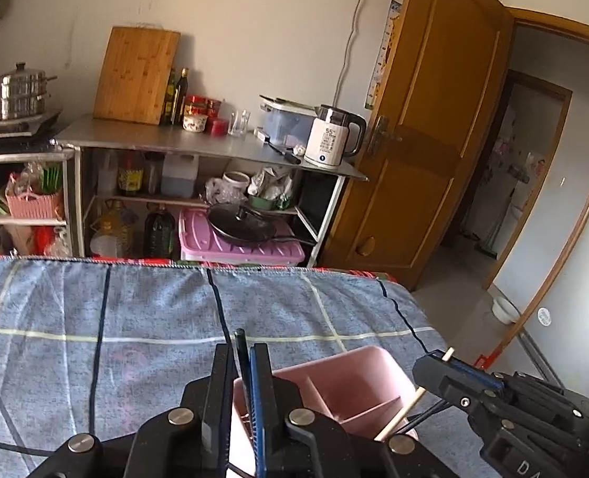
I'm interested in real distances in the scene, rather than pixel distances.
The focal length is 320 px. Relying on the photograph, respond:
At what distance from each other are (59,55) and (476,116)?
6.780 feet

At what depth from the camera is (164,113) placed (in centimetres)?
127.2

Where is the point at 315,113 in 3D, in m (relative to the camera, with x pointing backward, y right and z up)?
(-1.199, 0.095, 0.492)

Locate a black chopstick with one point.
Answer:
(241,349)

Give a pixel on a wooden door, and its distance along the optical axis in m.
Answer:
(422, 113), 1.361 m

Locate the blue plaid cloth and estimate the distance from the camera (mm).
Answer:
(123,322), 357 mm

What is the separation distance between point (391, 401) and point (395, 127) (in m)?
1.346

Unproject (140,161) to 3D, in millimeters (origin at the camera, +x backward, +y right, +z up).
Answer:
(-1276, -659, 353)

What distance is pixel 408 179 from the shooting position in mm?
1547

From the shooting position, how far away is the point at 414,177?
1550mm

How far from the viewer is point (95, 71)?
108.7cm

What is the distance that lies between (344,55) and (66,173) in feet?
4.511

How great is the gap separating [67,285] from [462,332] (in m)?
2.207

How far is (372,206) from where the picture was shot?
61.30 inches

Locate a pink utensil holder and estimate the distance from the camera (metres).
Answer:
(346, 388), 0.259 metres

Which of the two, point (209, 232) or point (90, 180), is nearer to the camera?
point (90, 180)

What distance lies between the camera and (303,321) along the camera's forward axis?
46.9 cm

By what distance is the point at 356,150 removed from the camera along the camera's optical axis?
1237 mm

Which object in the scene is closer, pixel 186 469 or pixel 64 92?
pixel 186 469

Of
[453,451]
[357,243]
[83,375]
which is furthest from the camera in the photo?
[357,243]

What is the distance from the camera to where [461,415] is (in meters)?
0.383
